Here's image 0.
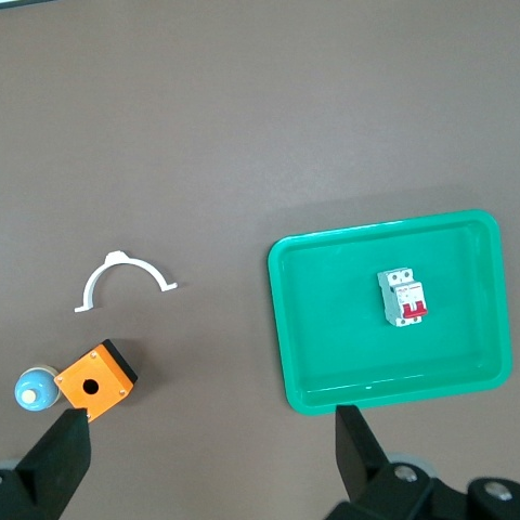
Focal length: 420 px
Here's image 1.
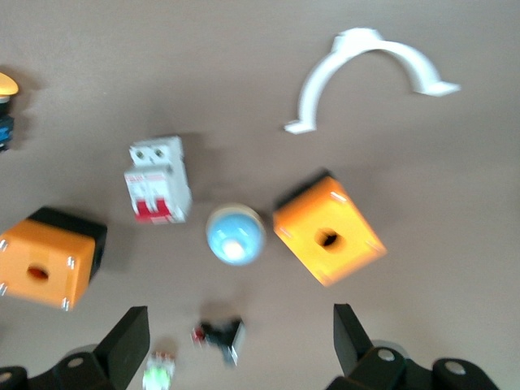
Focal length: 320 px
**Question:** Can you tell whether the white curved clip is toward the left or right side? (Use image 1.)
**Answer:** right

